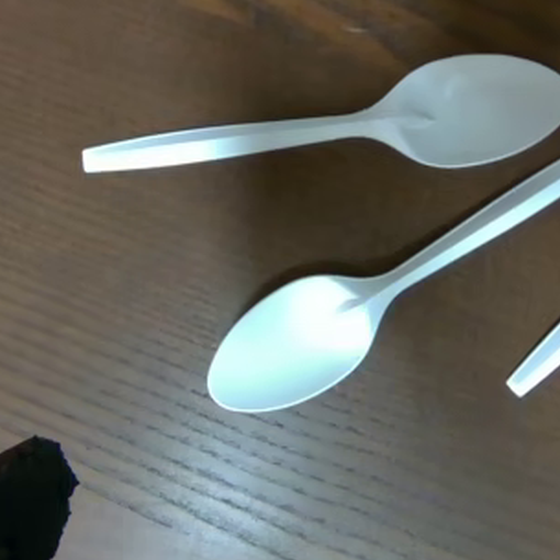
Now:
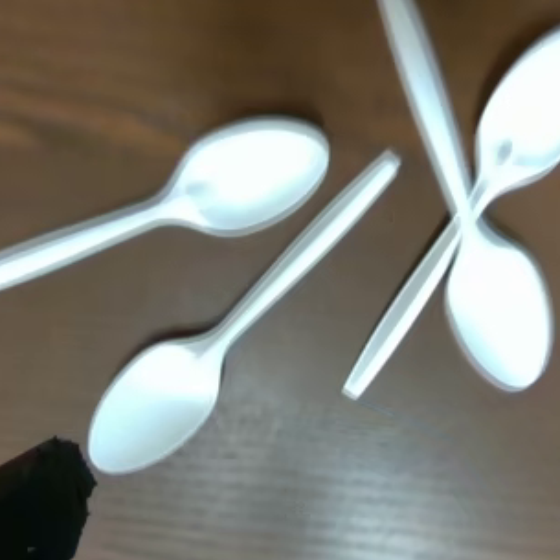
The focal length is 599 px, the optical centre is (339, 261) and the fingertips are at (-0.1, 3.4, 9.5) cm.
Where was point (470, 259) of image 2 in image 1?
out of view
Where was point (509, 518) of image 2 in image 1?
out of view
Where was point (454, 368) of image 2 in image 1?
out of view
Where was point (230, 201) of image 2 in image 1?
[445, 134]
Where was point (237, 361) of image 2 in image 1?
[396, 317]
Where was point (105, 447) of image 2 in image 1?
[226, 377]
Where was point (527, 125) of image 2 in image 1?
out of view
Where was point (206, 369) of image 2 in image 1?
[362, 320]
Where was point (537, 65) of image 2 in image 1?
out of view
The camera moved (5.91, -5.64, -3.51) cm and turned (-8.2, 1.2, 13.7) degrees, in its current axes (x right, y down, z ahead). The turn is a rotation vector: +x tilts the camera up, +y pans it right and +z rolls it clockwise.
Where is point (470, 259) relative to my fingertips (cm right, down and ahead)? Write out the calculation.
Match in image 1: out of view, so can't triangulate
Depth by eye ≈ 24.2 cm
Right of the camera = (x − centre x) × depth ÷ focal length = (470 − 339) × 24.2 ÷ 599 = 5.3 cm
Down from the camera = (y − centre y) × depth ÷ focal length = (259 − 261) × 24.2 ÷ 599 = -0.1 cm
From the fingertips = (right, down, depth) − fingertips = (5.3, -0.1, 24.2) − (-0.1, 3.4, 9.5) = (5.4, -3.5, 14.7) cm
Would closing now pinch that exact spot? no
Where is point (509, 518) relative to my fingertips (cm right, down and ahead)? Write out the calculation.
Match in image 1: out of view, so can't triangulate
Depth by eye ≈ 26.5 cm
Right of the camera ≈ 7.6 cm
Down from the camera ≈ 11.5 cm
From the fingertips = (right, down, depth) − fingertips = (7.6, 11.5, 26.5) − (-0.1, 3.4, 9.5) = (7.7, 8.1, 17.0) cm
Would closing now pinch that exact spot? no
